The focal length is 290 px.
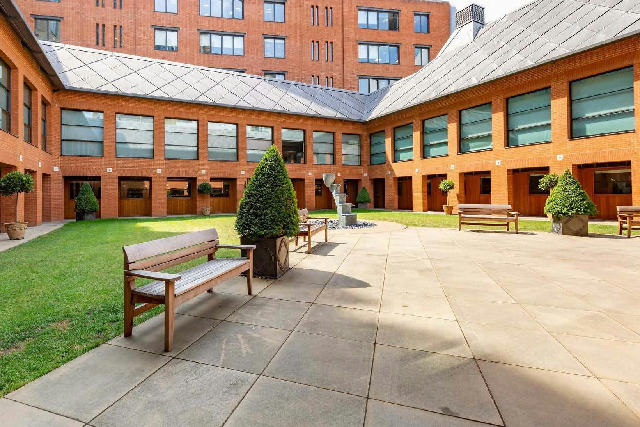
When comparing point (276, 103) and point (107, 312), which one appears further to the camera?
point (276, 103)

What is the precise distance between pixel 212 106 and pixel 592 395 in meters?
22.5

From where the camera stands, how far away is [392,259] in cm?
623

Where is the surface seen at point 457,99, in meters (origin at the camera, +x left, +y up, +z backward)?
(-8.82, 7.28, -18.54)

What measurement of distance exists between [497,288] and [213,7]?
3337 cm

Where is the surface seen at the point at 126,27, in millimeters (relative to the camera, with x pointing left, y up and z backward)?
(17316, 16628, -26087)

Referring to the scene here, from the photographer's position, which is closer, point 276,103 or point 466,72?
point 466,72

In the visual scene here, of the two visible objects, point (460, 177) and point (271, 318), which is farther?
point (460, 177)

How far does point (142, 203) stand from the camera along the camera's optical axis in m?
20.1

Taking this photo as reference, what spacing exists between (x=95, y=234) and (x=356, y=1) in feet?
106

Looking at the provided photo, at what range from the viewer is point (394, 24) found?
30936 millimetres

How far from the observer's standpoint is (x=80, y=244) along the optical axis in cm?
825

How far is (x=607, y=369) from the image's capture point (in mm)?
2327

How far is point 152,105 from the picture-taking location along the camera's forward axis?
62.4 feet

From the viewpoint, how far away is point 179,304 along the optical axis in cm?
284

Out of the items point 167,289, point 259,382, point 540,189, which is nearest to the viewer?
point 259,382

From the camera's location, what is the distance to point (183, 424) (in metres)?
1.81

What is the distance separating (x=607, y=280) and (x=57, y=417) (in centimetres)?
679

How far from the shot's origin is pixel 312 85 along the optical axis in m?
25.3

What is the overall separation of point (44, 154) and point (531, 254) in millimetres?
21118

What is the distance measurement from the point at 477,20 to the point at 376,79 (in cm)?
1076

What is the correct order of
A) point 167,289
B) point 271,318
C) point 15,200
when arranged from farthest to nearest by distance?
1. point 15,200
2. point 271,318
3. point 167,289

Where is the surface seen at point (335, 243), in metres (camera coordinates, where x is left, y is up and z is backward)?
(-0.43, -0.85, -8.19)
